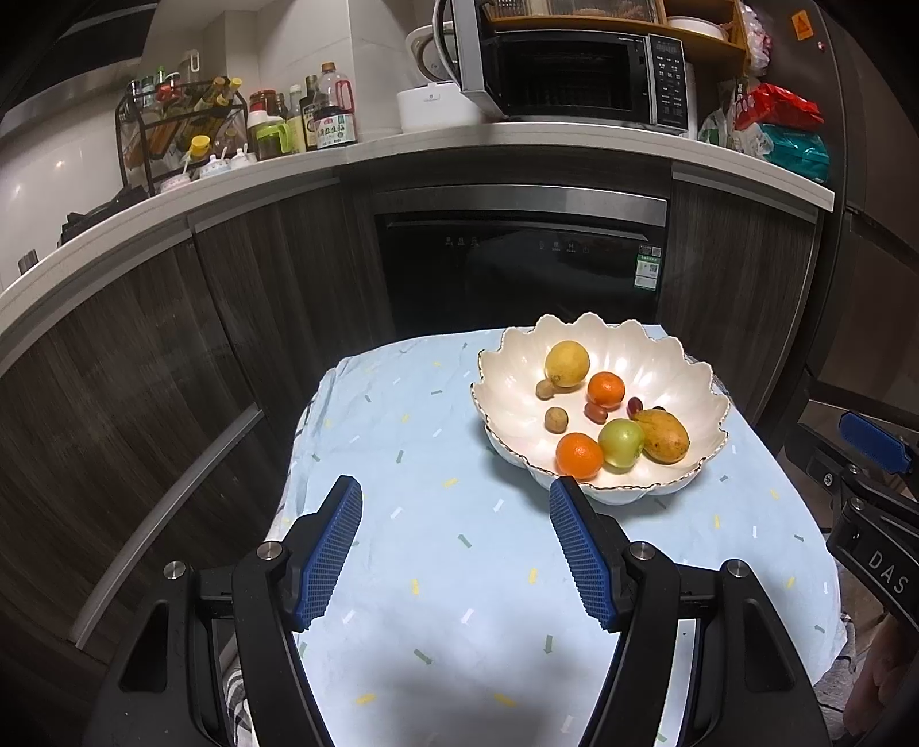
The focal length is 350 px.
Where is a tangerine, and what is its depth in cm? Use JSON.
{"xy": [579, 455], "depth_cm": 29.9}
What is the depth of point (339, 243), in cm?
66.1
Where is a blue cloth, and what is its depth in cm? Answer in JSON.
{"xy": [458, 577], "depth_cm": 25.9}
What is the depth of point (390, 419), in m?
0.413
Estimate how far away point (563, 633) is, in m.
0.210
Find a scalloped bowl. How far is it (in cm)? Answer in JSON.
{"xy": [655, 372], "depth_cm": 39.6}
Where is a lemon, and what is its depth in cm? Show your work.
Location: (566, 361)
Edge pixels: (567, 340), (567, 387)
Apparent span = 387 - 340 = 47 px
True span ≈ 5.6 cm
Distance = focal length × true span / apparent span = 350 × 5.6 / 47 = 41.7 cm
